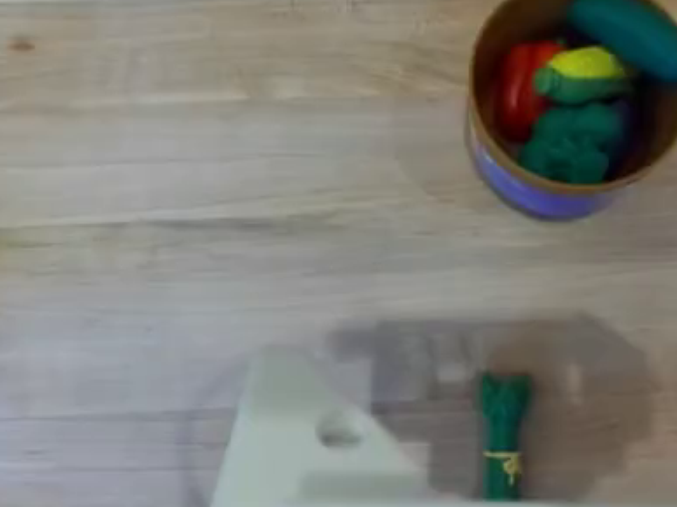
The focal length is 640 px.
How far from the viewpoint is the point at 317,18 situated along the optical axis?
0.51 metres

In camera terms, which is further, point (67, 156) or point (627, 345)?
point (67, 156)

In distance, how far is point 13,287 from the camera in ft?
1.64

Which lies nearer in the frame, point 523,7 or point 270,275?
point 523,7

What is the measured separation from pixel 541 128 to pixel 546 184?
0.05 meters

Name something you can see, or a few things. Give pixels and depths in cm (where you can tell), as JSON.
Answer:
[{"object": "bucket", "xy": [578, 86], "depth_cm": 37.2}, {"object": "dark-green vegetable", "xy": [504, 429], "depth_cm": 40.6}, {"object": "bare white holder", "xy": [305, 446]}]

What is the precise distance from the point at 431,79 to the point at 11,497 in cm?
42.2

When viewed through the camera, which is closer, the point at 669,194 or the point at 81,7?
the point at 669,194

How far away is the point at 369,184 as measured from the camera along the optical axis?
18.77 inches

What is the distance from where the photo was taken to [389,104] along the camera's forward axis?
48.8 centimetres

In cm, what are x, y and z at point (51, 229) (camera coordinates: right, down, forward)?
(-20.9, -1.7, 50.4)

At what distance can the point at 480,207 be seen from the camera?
461 millimetres

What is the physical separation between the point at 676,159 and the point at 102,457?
46.3 cm

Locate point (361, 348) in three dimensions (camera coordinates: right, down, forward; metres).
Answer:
(0.017, 0.068, 0.452)

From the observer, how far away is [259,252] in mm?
478

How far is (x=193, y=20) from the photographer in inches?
20.71

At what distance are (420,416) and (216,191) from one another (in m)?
0.22

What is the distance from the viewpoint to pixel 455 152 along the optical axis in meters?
0.47
